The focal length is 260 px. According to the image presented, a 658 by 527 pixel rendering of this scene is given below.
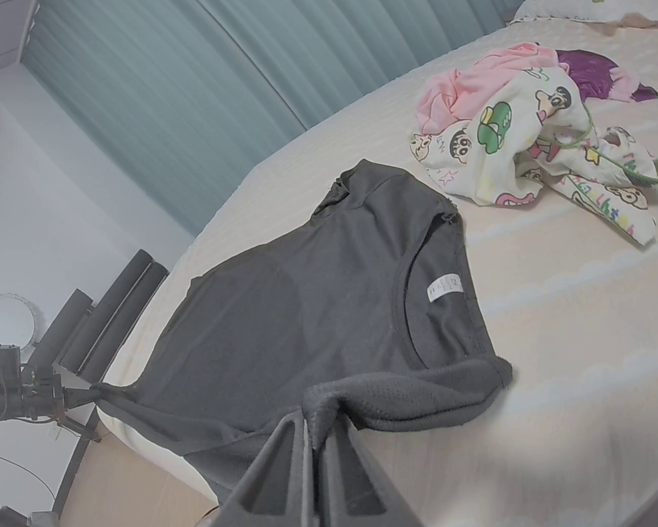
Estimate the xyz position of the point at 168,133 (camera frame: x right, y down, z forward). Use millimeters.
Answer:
(-1244, -1045, 1740)

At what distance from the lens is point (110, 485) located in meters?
0.925

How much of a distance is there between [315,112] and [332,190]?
4.390ft

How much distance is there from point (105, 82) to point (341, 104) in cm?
185.2

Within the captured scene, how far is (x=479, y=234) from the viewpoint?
0.780 ft

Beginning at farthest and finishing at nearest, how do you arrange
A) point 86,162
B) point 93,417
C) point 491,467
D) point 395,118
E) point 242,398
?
point 86,162, point 93,417, point 395,118, point 242,398, point 491,467

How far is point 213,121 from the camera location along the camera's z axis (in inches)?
65.19

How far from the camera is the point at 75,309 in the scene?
145.6 centimetres

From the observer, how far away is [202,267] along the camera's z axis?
0.706m

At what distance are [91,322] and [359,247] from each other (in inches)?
87.36

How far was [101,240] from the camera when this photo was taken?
1.780 metres

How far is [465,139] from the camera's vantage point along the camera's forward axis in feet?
0.893

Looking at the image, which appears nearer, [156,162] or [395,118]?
[395,118]

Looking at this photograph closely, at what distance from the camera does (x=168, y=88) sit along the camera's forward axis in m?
1.473

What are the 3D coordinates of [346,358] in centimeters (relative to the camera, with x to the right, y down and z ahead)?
(1.6, 8.2, 21.9)

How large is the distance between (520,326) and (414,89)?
0.835m

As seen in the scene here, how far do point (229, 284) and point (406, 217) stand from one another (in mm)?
340

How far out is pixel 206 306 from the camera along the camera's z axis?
18.70 inches

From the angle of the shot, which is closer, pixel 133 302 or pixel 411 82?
pixel 411 82

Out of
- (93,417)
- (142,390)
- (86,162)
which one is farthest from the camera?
(86,162)

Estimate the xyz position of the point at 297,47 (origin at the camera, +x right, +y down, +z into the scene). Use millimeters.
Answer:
(-155, -1237, 1255)

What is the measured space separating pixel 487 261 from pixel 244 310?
1.060 feet
